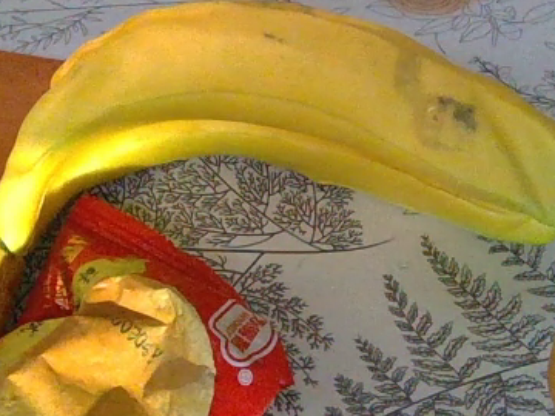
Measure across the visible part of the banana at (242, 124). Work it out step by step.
True span ≈ 13.5 cm
Endpoints: (20, 128), (552, 119)
Span in the image = √((552 − 20)² + (128 − 119)²) = 532 px
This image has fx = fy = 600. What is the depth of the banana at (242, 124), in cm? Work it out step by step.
Distance = focal length × true span ÷ span in the image = 600 × 13.5 ÷ 532 = 15.2 cm
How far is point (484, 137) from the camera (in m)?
0.14
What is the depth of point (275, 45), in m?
0.15
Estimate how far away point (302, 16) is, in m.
0.16
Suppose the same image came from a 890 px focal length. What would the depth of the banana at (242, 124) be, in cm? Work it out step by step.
Distance = focal length × true span ÷ span in the image = 890 × 13.5 ÷ 532 = 22.6 cm
